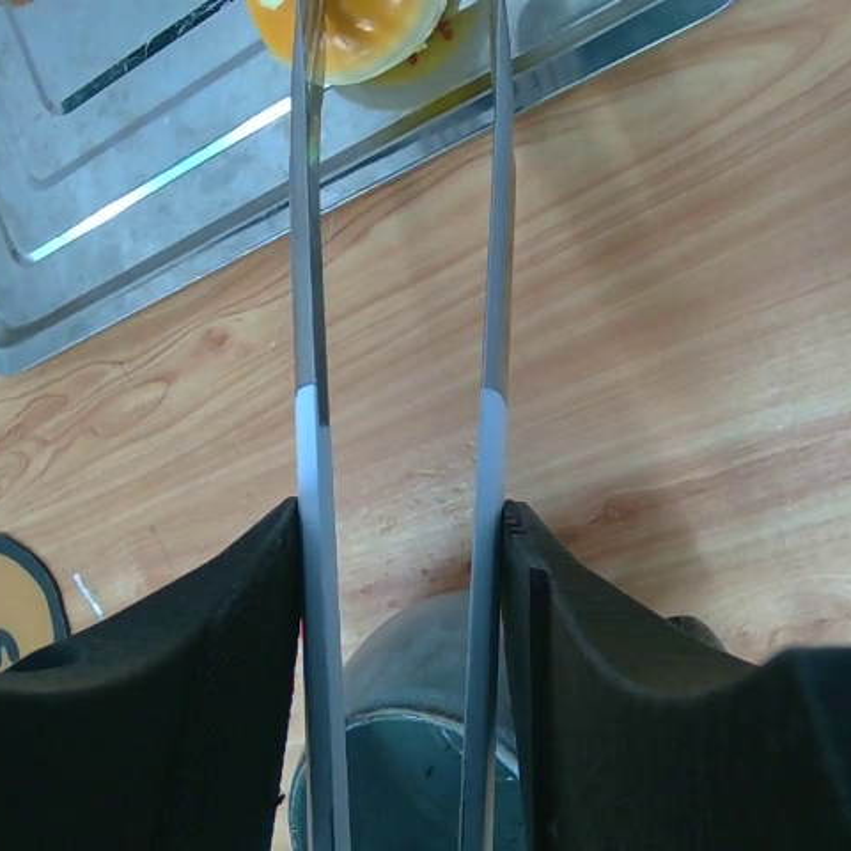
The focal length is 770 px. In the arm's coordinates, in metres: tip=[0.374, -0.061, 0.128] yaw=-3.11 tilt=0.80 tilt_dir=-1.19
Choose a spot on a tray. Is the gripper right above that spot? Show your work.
Tray: at (48, 266)
Going straight down, the gripper lands at: (536, 438)
Gap right in the picture ≈ -0.203 m
Gap up in the picture ≈ 0.061 m
Picture right, in the arm's axes = (cos(yaw), sin(yaw)) = (cos(-3.11), sin(-3.11)) = (-1.000, -0.032)
Picture up, in the arm's axes = (-sin(yaw), cos(yaw)) = (0.032, -1.000)
Move = gap right × picture right + gap up × picture up = -0.203 × (-1.000, -0.032) + 0.061 × (0.032, -1.000) = (0.205, -0.055) m
Target = tip + move = (0.374, -0.061) + (0.205, -0.055) = (0.579, -0.116) m
Distance to move = √(0.205² + (-0.055)²) = 0.212 m
Lined up (within 0.02 m)? 0.212 ≥ 0.02, so no
